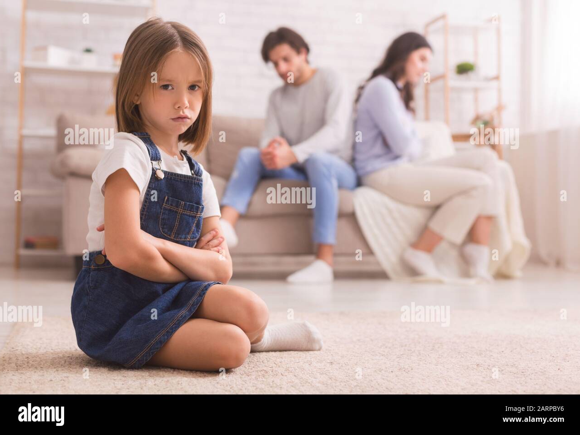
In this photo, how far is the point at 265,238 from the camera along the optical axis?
254 cm

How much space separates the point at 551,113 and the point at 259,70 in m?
1.67

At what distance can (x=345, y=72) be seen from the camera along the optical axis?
366cm

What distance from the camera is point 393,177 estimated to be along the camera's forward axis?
2.57m

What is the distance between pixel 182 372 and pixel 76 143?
218 centimetres

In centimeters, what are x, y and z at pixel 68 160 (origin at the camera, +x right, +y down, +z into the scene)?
(-85, -22, 235)

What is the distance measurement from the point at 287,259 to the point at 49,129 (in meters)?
1.38

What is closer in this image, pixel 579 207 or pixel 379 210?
pixel 379 210

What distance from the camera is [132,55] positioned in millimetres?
939

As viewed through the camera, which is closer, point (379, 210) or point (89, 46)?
point (379, 210)

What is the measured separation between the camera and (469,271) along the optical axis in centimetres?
257

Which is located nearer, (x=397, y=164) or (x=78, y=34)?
(x=397, y=164)

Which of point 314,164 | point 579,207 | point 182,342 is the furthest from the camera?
point 579,207

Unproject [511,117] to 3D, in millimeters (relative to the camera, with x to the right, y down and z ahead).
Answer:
(1427, -647, 3935)

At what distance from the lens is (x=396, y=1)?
3.73 m

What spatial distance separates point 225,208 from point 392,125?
78 centimetres

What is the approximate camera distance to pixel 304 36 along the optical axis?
3.62 metres

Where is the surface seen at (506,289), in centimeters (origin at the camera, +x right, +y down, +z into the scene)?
(77, 26, 217)

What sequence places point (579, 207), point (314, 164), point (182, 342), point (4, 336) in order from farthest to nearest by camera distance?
point (579, 207) > point (314, 164) > point (4, 336) > point (182, 342)

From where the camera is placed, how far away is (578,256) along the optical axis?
3.18 meters

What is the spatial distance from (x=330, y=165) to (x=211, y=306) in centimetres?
163

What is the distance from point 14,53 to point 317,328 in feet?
8.59

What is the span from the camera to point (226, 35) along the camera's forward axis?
350 cm
